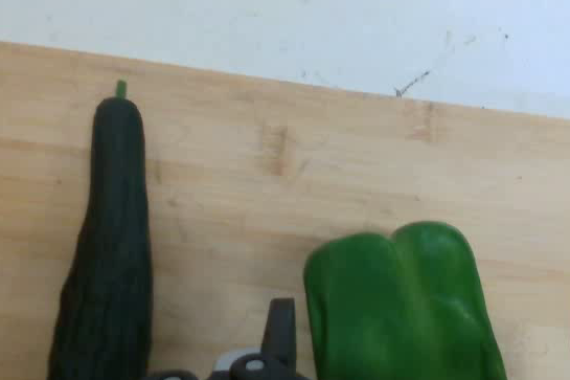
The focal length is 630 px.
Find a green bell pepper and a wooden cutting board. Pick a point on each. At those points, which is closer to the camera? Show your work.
Green bell pepper: pixel (408, 316), depth ~ 20.6 cm
Wooden cutting board: pixel (310, 191), depth ~ 27.3 cm
Compare the depths: 20.6 < 27.3
Closer to the camera: green bell pepper
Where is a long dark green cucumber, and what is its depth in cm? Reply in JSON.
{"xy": [99, 305], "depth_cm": 23.1}
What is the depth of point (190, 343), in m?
0.253
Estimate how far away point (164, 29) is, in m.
0.292
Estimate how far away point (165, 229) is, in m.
0.265
